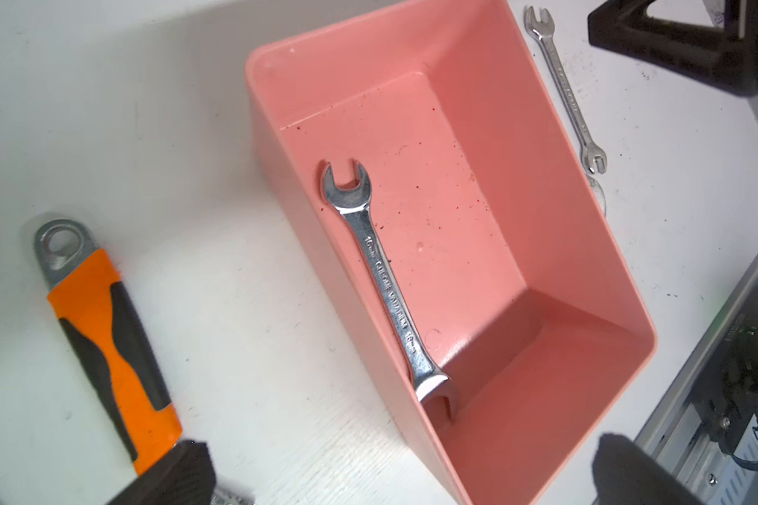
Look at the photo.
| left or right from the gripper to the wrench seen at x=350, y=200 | left |
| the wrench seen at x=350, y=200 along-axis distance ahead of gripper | 17.5 cm |
